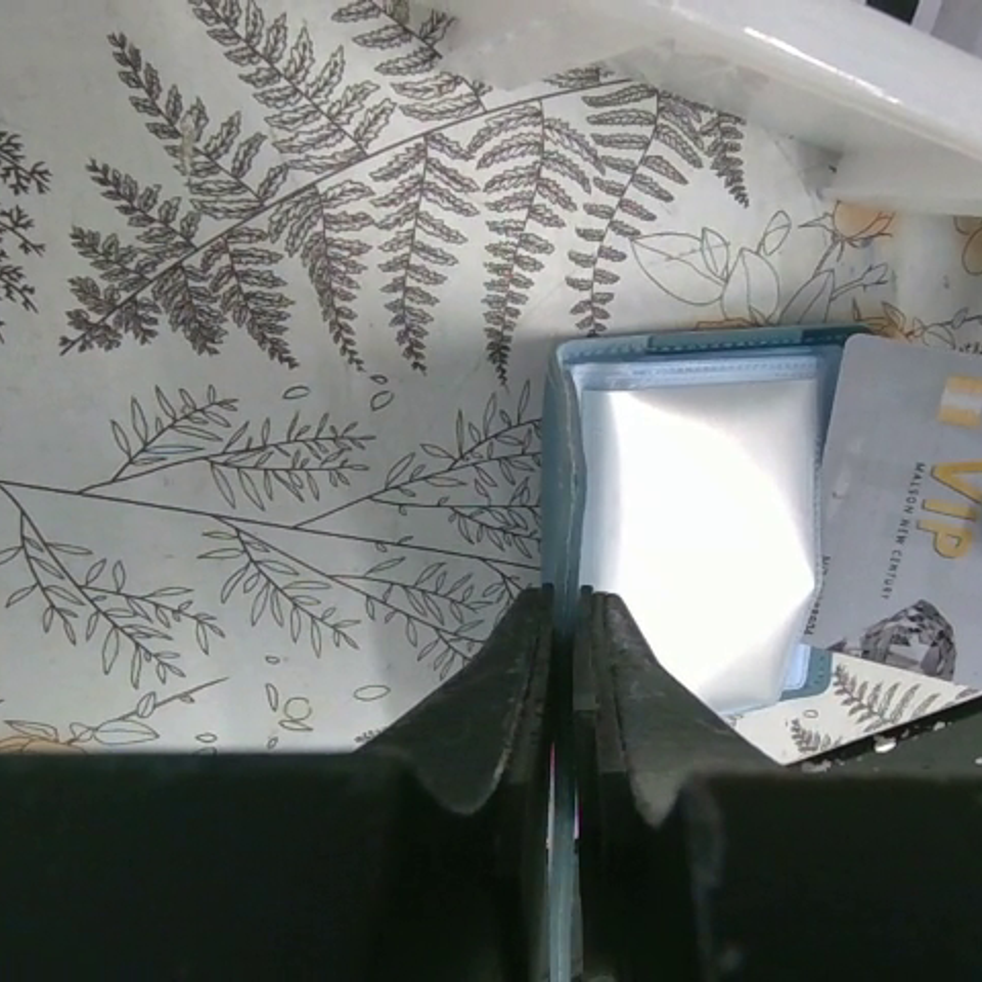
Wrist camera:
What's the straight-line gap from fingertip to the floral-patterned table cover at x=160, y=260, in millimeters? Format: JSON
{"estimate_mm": 98}
